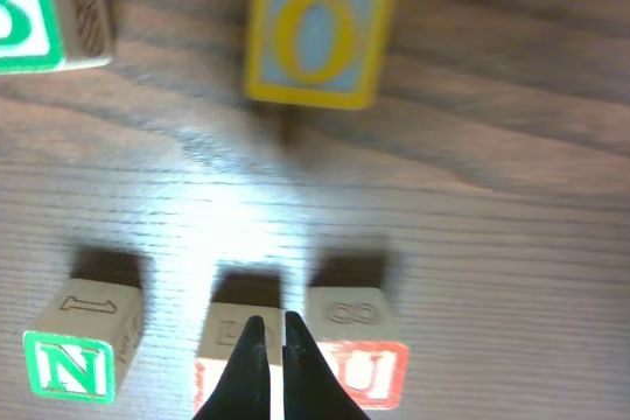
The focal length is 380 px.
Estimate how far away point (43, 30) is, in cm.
8.6
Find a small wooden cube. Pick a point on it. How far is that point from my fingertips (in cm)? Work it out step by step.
Where the fingertips would meet: at (264, 347), depth ≈ 9.5 cm
Small wooden cube: at (83, 337), depth ≈ 12.3 cm
Forward = object depth − fingertip depth = 12.3 − 9.5 = 2.8 cm
Right of the fingertips ≈ -5.9 cm
Down from the fingertips ≈ 0.7 cm
Straight-line distance = √(forward² + right² + down²) = √(2.8² + (-5.9)² + 0.7²) = 6.6 cm
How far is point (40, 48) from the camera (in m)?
0.088
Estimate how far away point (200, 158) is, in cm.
12.8
